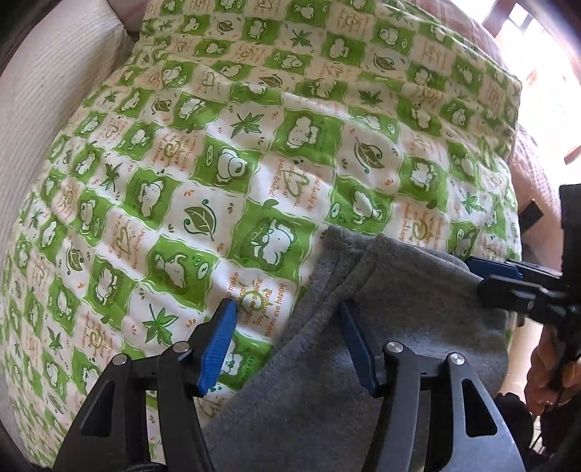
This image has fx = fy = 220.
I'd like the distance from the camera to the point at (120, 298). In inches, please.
Looks like 4.3in.

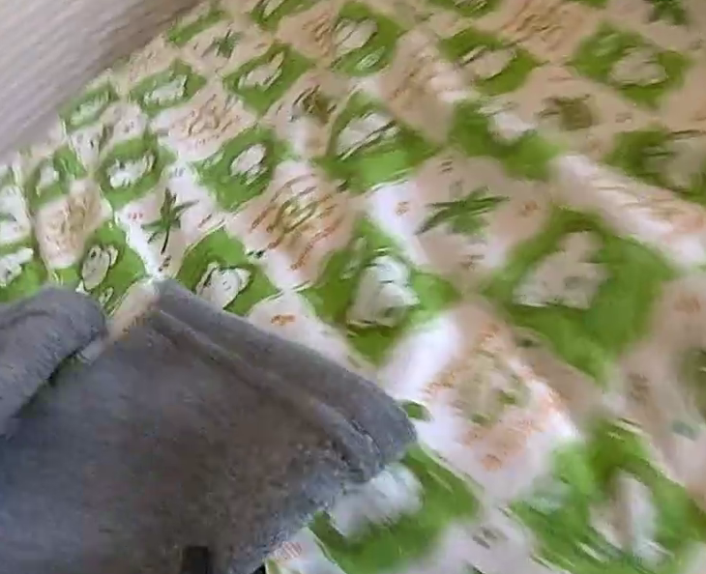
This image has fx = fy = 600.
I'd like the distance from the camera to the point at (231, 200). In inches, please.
Looks like 8.3in.

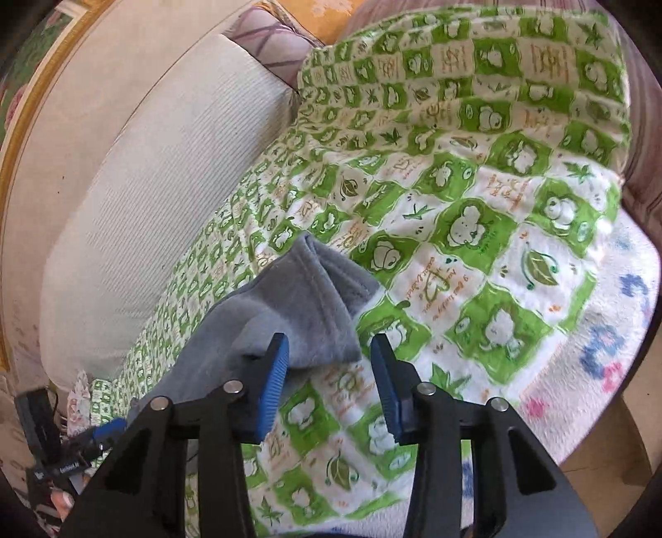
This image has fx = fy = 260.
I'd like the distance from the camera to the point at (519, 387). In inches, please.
Looks like 3.3in.

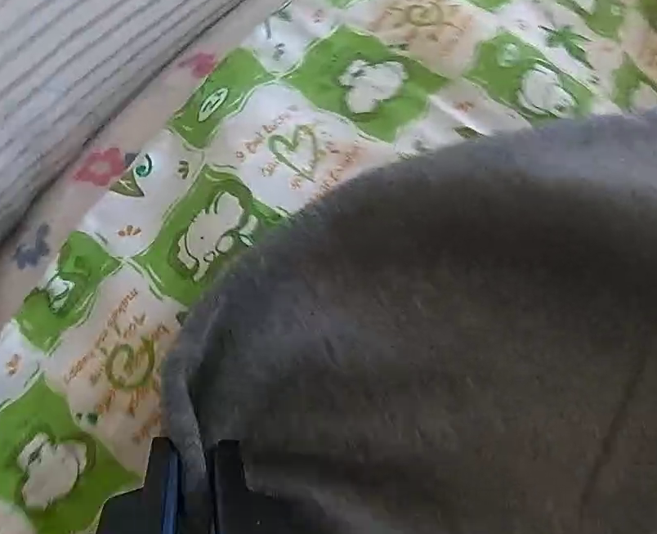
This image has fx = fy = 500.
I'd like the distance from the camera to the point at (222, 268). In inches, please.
Looks like 5.3in.

